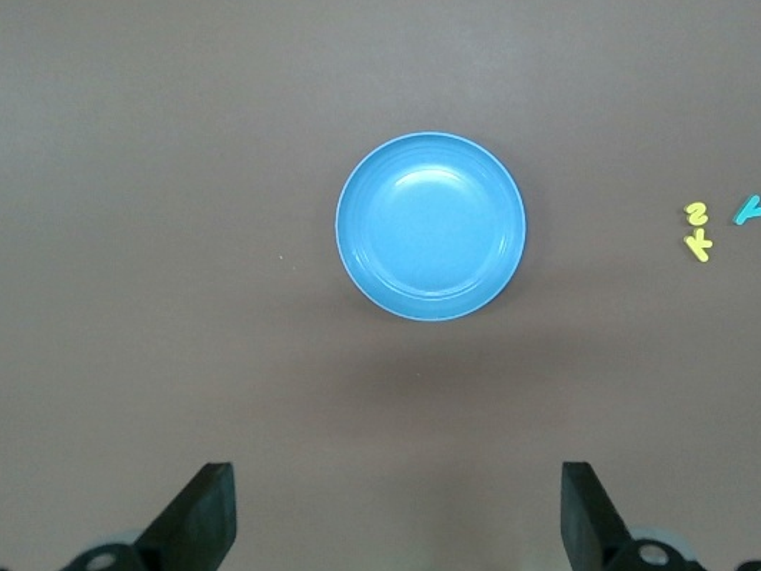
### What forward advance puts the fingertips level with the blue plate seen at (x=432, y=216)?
It's 437mm.

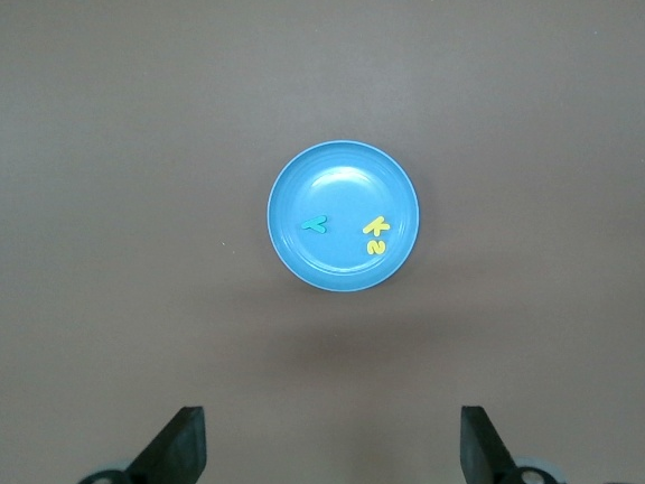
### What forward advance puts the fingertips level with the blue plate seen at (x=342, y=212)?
It's 428mm.

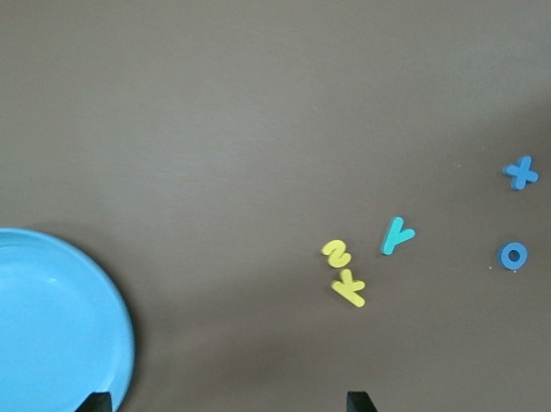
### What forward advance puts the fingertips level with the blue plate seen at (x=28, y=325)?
It's 172mm.

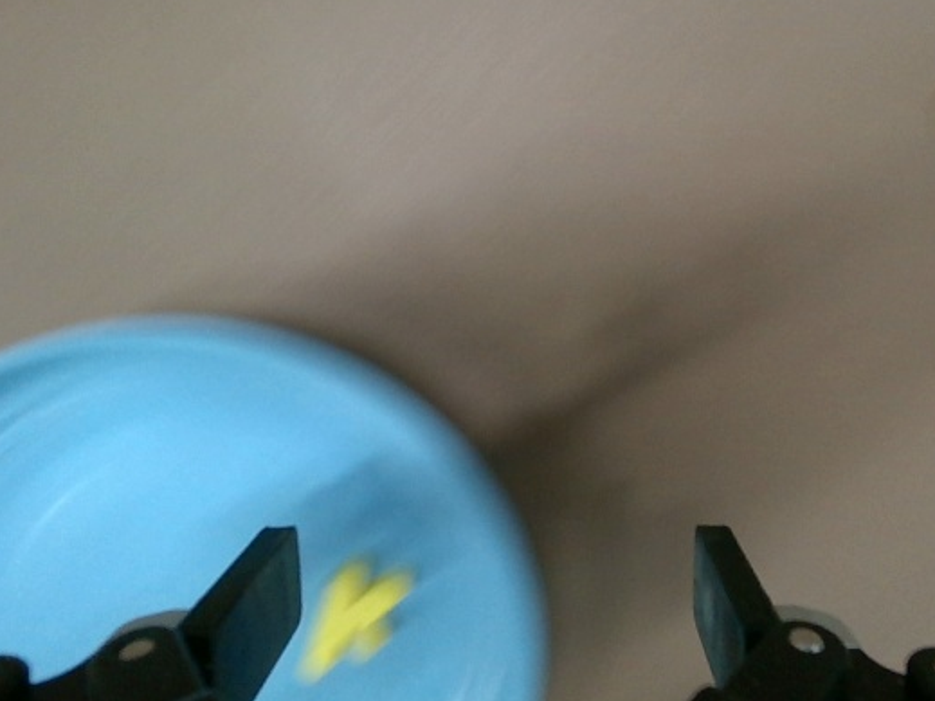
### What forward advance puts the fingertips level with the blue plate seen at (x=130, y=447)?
It's 37mm.

